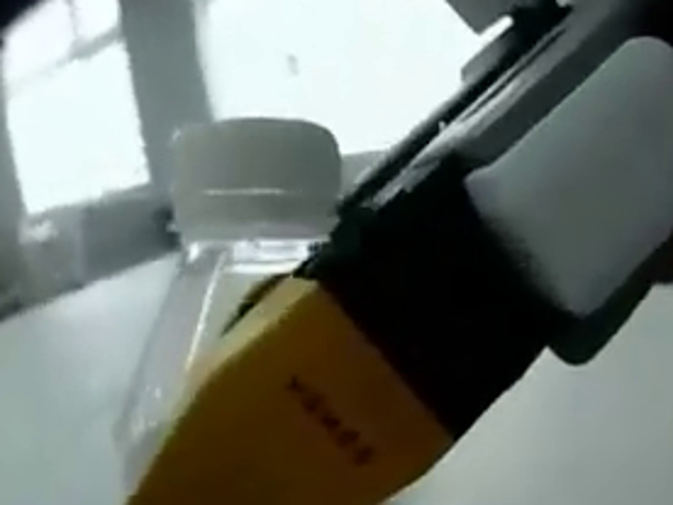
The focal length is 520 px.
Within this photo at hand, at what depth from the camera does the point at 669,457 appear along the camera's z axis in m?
0.285

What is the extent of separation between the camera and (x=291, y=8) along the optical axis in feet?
8.229

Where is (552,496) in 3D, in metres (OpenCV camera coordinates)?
(0.140, 0.143, 0.276)

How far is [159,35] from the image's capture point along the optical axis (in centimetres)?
291.3

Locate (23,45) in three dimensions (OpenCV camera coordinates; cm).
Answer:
(-248.5, -183.6, 350.1)

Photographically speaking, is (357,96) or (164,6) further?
(164,6)

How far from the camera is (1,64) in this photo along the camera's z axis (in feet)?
12.103

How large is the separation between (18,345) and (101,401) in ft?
1.217

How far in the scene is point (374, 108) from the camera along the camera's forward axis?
8.088 ft

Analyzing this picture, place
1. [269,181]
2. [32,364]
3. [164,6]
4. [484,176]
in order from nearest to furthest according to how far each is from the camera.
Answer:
[484,176], [269,181], [32,364], [164,6]

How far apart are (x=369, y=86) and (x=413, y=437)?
2.537m

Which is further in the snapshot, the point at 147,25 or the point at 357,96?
the point at 147,25

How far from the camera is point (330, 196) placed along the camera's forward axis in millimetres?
98

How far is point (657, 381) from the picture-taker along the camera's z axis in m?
0.386

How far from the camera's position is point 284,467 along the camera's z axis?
5.8cm

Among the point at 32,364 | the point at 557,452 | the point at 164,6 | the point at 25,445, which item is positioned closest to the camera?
the point at 557,452

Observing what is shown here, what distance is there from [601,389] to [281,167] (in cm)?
40.3

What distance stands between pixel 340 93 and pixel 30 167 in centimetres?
285.9

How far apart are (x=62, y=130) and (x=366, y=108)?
246.6 centimetres

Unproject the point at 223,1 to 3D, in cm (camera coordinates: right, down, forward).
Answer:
(-58.3, -144.6, 266.0)

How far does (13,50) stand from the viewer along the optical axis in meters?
3.580

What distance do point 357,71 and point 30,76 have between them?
9.307 ft

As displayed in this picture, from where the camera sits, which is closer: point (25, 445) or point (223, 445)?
point (223, 445)
